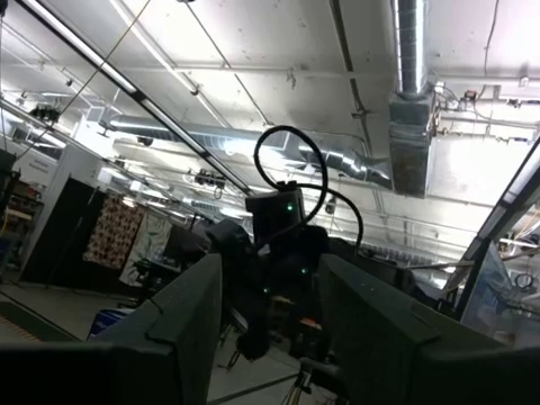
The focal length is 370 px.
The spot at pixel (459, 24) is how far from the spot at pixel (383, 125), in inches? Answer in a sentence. Taking depth into account, the spot at pixel (383, 125) and the spot at pixel (459, 24) are 47.5in apart.
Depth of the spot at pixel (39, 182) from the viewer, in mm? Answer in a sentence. The estimated depth of the spot at pixel (39, 182) from the camera is 4698mm.
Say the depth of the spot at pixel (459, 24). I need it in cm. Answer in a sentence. Relative to the camera, the spot at pixel (459, 24) sits at a depth of 225.9cm.
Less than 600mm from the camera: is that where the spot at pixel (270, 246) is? Yep
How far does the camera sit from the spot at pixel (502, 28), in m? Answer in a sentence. The distance between the lens and the spot at pixel (502, 28) is 2.212m.
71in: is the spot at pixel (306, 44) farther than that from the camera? Yep
